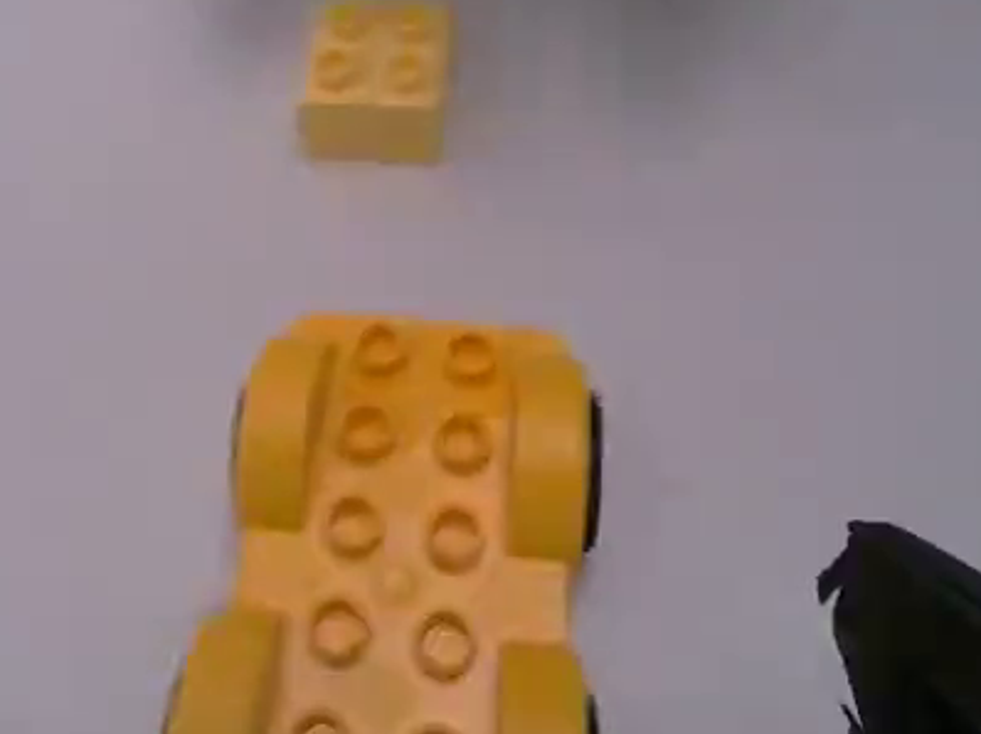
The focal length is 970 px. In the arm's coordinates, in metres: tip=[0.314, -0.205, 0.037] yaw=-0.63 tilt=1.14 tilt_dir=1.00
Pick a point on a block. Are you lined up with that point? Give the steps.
Block: pixel (375, 97)
Spot straight below the gripper: (418, 706)
Offset right in the image: about -0.005 m
Offset up in the image: about 0.124 m
Image right, in the arm's axes = (cos(yaw), sin(yaw)) = (cos(-0.63), sin(-0.63)) = (0.808, -0.589)
Image up, in the arm's axes = (-sin(yaw), cos(yaw)) = (0.589, 0.808)
Move = offset right * image right + offset up * image up = -0.005 * (0.808, -0.589) + 0.124 * (0.589, 0.808) = (0.069, 0.103) m
Goal = tip + move = (0.314, -0.205) + (0.069, 0.103) = (0.383, -0.102) m
Distance to move = sqrt(0.069^2 + 0.103^2) = 0.124 m
Lined up (within 0.02 m)? 0.124 >= 0.02, so no
